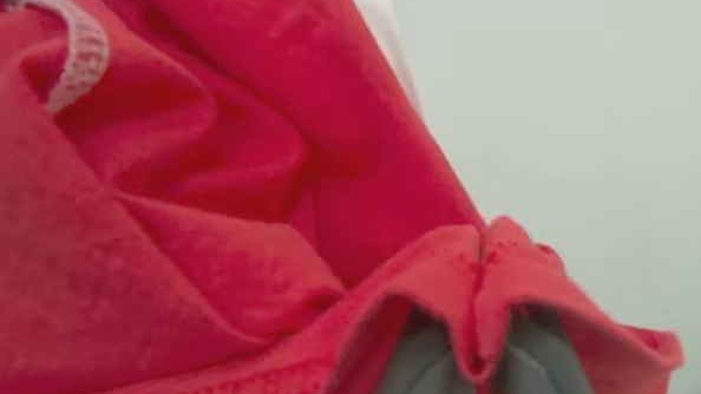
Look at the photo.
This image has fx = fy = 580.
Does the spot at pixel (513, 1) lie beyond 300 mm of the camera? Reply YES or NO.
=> YES.
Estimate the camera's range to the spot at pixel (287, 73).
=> 13.1 cm.
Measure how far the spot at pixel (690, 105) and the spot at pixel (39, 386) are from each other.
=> 51.9 cm.
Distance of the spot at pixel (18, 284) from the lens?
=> 10.1 cm.
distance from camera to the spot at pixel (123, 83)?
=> 11.7 cm.
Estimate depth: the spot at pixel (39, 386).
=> 10.2 cm.
